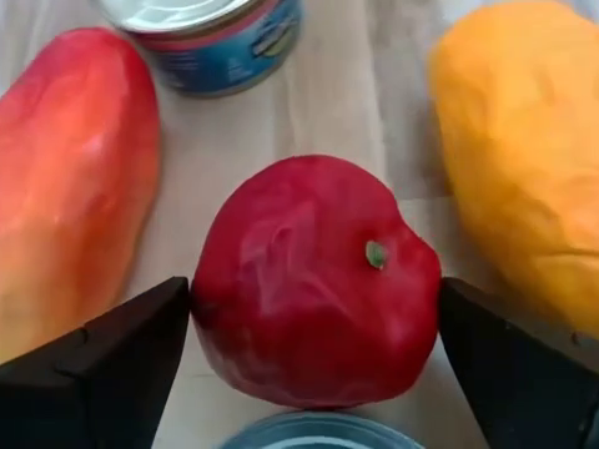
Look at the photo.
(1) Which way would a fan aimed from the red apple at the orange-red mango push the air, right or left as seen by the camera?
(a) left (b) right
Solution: a
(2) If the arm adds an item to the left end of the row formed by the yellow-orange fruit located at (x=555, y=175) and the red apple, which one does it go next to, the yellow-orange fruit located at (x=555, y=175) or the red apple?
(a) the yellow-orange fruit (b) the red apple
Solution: b
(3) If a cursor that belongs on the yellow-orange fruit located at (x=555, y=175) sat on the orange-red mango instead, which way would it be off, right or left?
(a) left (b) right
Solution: a
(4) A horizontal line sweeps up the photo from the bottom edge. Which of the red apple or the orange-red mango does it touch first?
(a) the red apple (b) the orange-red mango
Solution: a
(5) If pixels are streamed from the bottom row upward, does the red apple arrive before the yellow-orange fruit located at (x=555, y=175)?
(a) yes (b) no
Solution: a
